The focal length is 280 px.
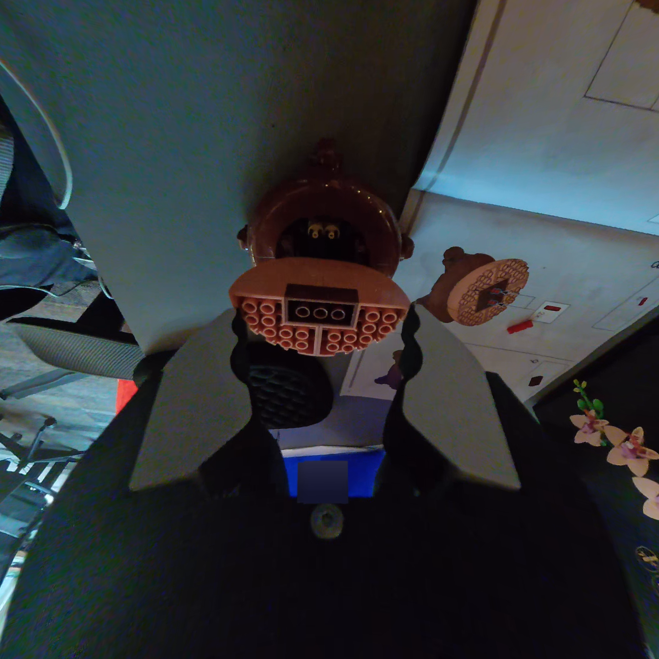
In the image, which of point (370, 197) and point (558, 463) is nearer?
point (558, 463)

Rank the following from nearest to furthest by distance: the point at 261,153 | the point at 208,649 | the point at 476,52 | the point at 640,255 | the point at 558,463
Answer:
the point at 208,649 < the point at 558,463 < the point at 476,52 < the point at 261,153 < the point at 640,255

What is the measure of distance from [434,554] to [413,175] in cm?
14.5

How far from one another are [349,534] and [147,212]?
18.2 cm

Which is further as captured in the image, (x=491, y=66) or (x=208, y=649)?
(x=491, y=66)

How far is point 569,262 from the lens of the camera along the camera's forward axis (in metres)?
0.160

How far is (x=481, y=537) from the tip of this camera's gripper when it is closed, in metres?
0.110

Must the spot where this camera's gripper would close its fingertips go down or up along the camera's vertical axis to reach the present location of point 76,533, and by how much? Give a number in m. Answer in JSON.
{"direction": "down", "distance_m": 0.048}

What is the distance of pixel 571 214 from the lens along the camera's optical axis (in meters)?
0.139

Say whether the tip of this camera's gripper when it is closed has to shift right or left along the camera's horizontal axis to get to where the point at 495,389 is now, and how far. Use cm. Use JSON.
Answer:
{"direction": "right", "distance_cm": 4.9}

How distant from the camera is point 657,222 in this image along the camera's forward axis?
0.134 m

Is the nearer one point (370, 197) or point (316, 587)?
point (316, 587)

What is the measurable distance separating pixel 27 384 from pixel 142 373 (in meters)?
2.194

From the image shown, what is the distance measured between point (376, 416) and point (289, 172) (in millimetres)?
256

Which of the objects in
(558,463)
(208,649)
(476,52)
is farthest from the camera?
(476,52)

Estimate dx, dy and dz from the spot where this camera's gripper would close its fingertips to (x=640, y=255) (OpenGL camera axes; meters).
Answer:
(0.175, 0.031, -0.011)

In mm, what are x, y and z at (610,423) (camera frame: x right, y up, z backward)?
(204, -68, -201)

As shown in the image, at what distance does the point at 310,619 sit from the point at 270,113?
0.159 meters

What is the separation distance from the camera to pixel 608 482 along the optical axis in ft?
0.643

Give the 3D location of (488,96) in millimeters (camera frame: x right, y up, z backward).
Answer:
(61, 89, -105)

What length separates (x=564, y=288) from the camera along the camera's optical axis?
0.569 feet

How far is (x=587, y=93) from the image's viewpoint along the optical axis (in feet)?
0.341

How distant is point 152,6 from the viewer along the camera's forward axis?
0.100 meters

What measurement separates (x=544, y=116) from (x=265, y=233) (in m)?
0.123

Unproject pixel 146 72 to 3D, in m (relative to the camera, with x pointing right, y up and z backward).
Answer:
(-0.075, 0.105, -0.113)

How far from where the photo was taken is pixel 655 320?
187 millimetres

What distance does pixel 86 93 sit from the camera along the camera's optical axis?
0.390 feet
